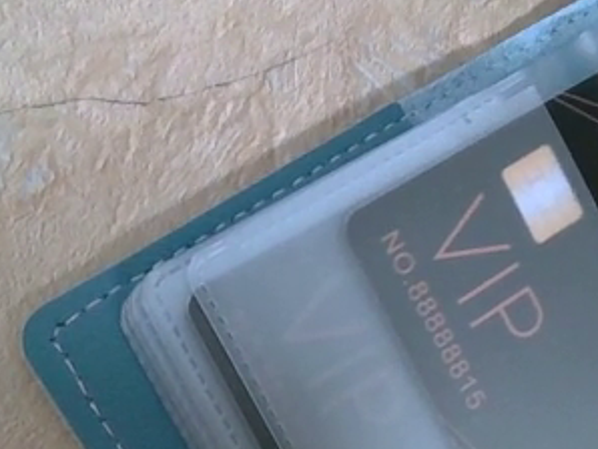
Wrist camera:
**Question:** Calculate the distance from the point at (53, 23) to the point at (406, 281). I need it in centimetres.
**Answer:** My estimate is 5.4 cm.

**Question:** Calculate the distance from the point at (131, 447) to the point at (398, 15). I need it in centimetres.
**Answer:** My estimate is 6.9 cm.

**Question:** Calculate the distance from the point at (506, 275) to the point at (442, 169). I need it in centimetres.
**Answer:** My estimate is 1.6 cm.

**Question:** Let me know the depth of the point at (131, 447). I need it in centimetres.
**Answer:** Roughly 9.3 cm from the viewpoint.

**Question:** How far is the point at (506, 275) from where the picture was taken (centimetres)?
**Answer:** Roughly 10.2 cm.

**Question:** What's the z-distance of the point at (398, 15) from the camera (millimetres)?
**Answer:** Roughly 112 mm.

